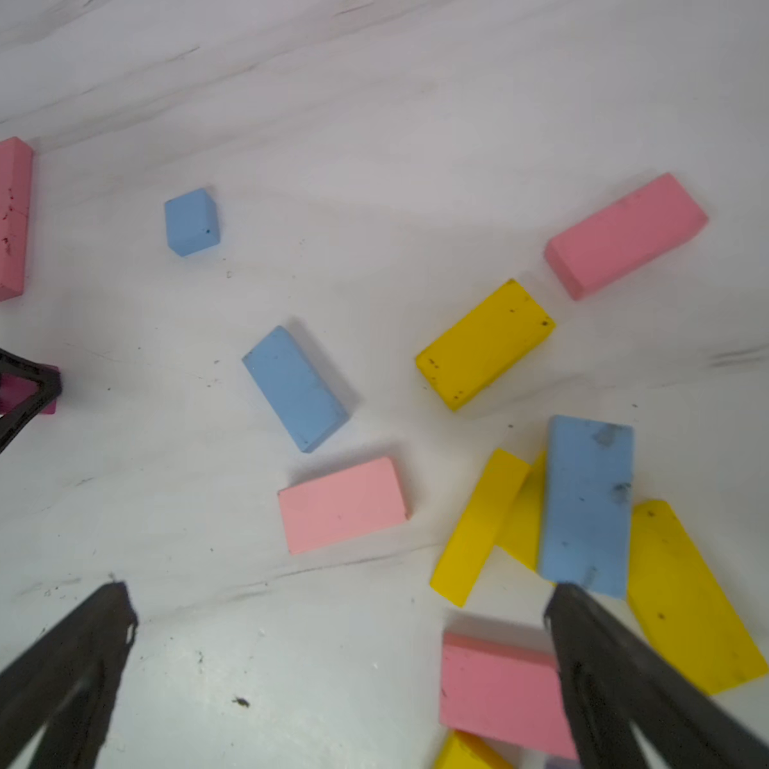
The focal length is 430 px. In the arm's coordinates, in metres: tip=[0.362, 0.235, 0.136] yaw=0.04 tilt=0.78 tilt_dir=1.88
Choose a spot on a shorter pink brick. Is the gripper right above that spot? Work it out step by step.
Shorter pink brick: at (500, 690)
Spot straight below the gripper: (401, 554)
Gap right in the image ≈ 0.039 m
Gap up in the image ≈ -0.046 m
Image right, in the arm's axes = (cos(yaw), sin(yaw)) = (cos(0.04), sin(0.04)) = (0.999, 0.040)
Image up, in the arm's axes = (-sin(yaw), cos(yaw)) = (-0.040, 0.999)
Move = gap right × image right + gap up × image up = 0.039 × (0.999, 0.040) + (-0.046) × (-0.040, 0.999) = (0.041, -0.044) m
Goal = tip + move = (0.362, 0.235) + (0.041, -0.044) = (0.403, 0.191) m
Length of the move = √(0.041² + (-0.044)²) = 0.060 m
Lined up (within 0.02 m)? 0.060 ≥ 0.02, so no
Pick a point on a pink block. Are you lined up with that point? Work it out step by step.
Pink block: at (654, 220)
Spot straight below the gripper: (401, 554)
Gap right in the image ≈ 0.124 m
Gap up in the image ≈ 0.140 m
Image right, in the arm's axes = (cos(yaw), sin(yaw)) = (cos(0.04), sin(0.04)) = (0.999, 0.040)
Image up, in the arm's axes = (-sin(yaw), cos(yaw)) = (-0.040, 0.999)
Move = gap right × image right + gap up × image up = 0.124 × (0.999, 0.040) + 0.140 × (-0.040, 0.999) = (0.118, 0.145) m
Goal = tip + move = (0.362, 0.235) + (0.118, 0.145) = (0.480, 0.380) m
Length of the move = √(0.118² + 0.145²) = 0.187 m
Lined up (within 0.02 m)? 0.187 ≥ 0.02, so no
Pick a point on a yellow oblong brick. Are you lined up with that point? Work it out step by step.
Yellow oblong brick: at (509, 324)
Spot straight below the gripper: (401, 554)
Gap right in the image ≈ 0.057 m
Gap up in the image ≈ 0.099 m
Image right, in the arm's axes = (cos(yaw), sin(yaw)) = (cos(0.04), sin(0.04)) = (0.999, 0.040)
Image up, in the arm's axes = (-sin(yaw), cos(yaw)) = (-0.040, 0.999)
Move = gap right × image right + gap up × image up = 0.057 × (0.999, 0.040) + 0.099 × (-0.040, 0.999) = (0.053, 0.101) m
Goal = tip + move = (0.362, 0.235) + (0.053, 0.101) = (0.415, 0.336) m
Length of the move = √(0.053² + 0.101²) = 0.114 m
Lined up (within 0.02 m)? 0.114 ≥ 0.02, so no
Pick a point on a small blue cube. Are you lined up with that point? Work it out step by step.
Small blue cube: at (193, 231)
Spot straight below the gripper: (401, 554)
Gap right in the image ≈ -0.119 m
Gap up in the image ≈ 0.172 m
Image right, in the arm's axes = (cos(yaw), sin(yaw)) = (cos(0.04), sin(0.04)) = (0.999, 0.040)
Image up, in the arm's axes = (-sin(yaw), cos(yaw)) = (-0.040, 0.999)
Move = gap right × image right + gap up × image up = -0.119 × (0.999, 0.040) + 0.172 × (-0.040, 0.999) = (-0.126, 0.167) m
Goal = tip + move = (0.362, 0.235) + (-0.126, 0.167) = (0.236, 0.402) m
Length of the move = √((-0.126)² + 0.167²) = 0.209 m
Lined up (within 0.02 m)? 0.209 ≥ 0.02, so no
